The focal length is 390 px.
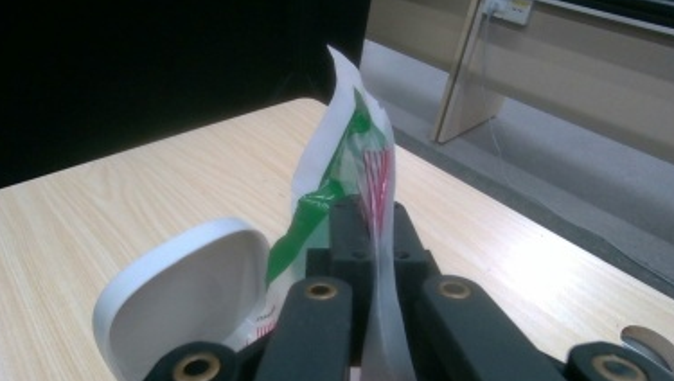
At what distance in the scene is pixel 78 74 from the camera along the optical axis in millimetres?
598

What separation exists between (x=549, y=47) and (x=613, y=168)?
35.85 inches

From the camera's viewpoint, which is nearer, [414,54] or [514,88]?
[514,88]

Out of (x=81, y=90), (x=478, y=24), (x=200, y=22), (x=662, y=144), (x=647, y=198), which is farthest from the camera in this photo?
(x=647, y=198)

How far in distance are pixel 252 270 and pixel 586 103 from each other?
1.602 m

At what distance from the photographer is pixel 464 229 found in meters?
0.439

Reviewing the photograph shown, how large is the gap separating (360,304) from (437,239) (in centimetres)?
35.4

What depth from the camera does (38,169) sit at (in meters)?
0.608

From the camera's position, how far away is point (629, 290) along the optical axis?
0.395m

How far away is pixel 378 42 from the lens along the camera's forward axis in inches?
75.07

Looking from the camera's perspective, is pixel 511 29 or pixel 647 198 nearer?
pixel 511 29

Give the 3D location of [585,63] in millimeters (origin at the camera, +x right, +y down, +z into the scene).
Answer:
(859, -438, 1379)

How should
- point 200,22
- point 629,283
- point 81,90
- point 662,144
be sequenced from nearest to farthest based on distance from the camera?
point 629,283 < point 81,90 < point 200,22 < point 662,144

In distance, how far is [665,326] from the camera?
364 millimetres

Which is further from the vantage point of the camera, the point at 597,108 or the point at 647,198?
the point at 647,198

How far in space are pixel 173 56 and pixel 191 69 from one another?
0.153 feet

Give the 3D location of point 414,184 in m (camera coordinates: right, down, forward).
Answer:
(0.097, -0.008, 0.496)

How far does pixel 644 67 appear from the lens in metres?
1.277

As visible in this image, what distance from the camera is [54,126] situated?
0.601 metres

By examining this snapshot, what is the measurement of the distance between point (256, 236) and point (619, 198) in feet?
6.747

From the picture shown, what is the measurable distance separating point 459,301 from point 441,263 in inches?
13.38

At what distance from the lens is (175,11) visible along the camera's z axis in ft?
2.253

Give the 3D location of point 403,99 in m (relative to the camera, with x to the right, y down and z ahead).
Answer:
(0.377, -0.514, 2.240)
